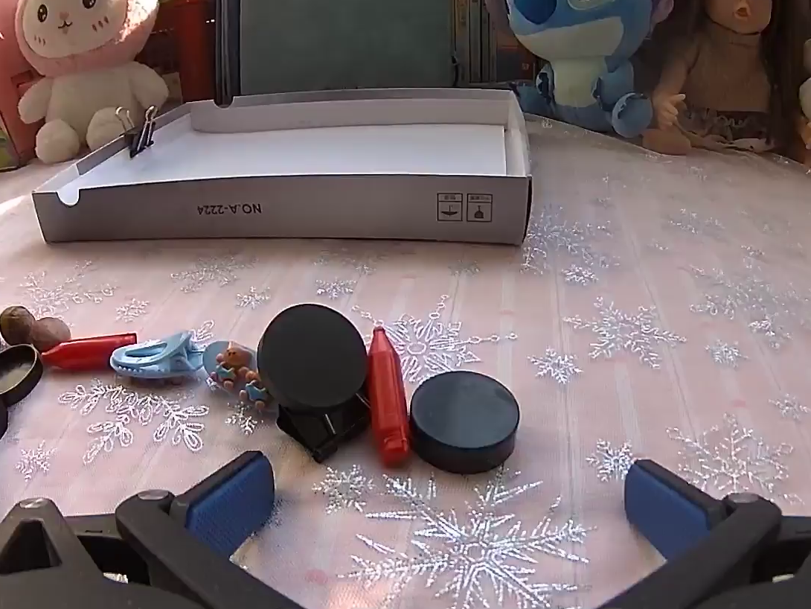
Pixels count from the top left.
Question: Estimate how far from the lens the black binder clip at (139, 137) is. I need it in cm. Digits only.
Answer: 37.1

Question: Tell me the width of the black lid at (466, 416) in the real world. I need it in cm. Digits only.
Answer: 3.1

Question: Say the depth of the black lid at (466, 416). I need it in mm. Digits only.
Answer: 163

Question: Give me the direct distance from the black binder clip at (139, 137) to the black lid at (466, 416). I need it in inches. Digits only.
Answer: 14.7

